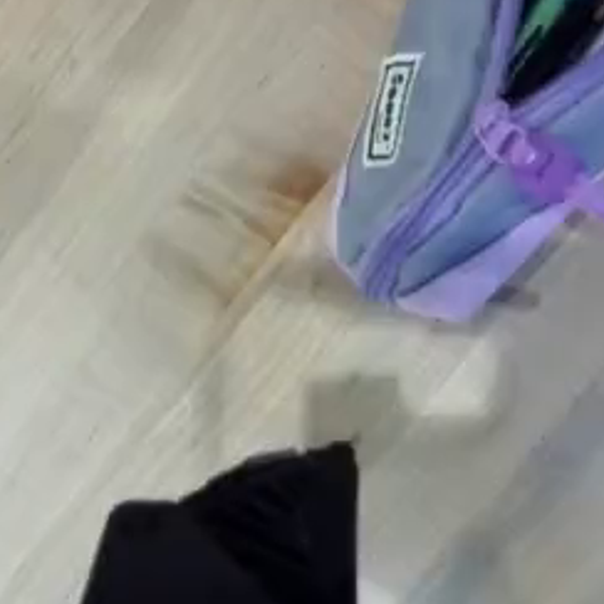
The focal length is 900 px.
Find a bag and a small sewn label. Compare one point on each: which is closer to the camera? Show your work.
Bag: at (478, 159), depth: about 28.1 cm
Small sewn label: at (397, 80), depth: about 31.7 cm
Compare the depths: 28.1 < 31.7
Closer to the camera: bag
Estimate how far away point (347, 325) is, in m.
0.381
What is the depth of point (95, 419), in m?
0.395
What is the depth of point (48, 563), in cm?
40.2
